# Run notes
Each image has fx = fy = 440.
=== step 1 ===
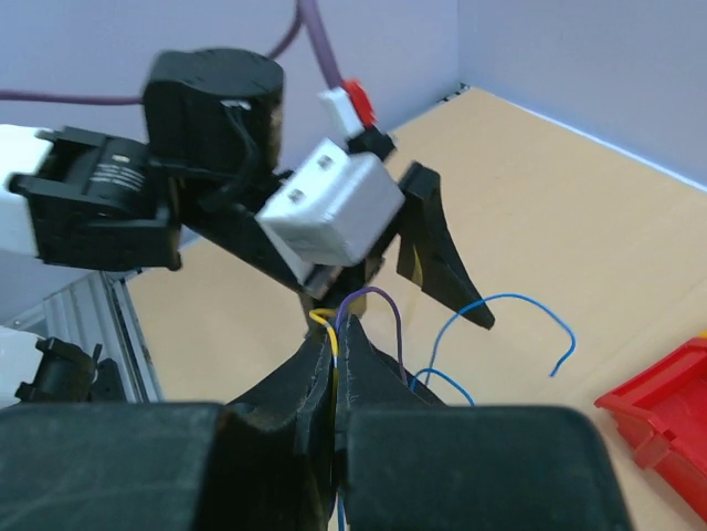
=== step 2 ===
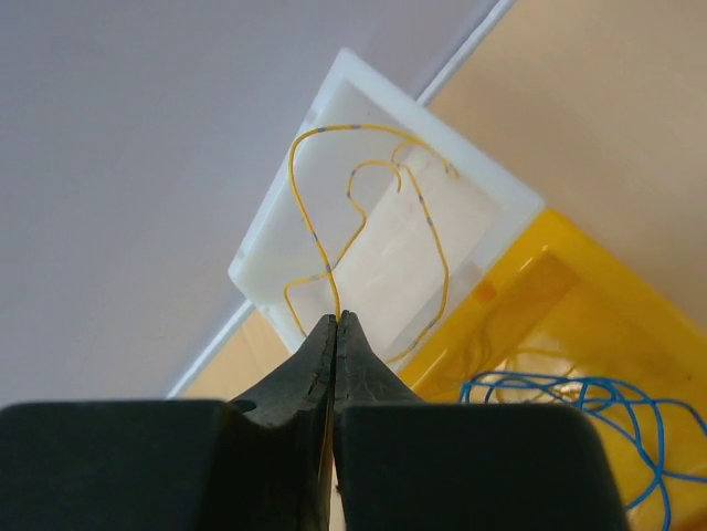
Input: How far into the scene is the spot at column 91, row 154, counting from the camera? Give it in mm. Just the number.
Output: 191
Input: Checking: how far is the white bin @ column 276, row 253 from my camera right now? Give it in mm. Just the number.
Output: 260
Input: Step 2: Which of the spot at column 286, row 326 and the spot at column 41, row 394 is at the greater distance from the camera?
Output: spot at column 41, row 394
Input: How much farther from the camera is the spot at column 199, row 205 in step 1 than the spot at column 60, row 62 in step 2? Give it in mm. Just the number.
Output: 116
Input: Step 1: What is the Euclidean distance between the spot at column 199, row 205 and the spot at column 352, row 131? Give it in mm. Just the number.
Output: 134
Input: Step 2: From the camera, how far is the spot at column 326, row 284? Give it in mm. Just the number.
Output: 308
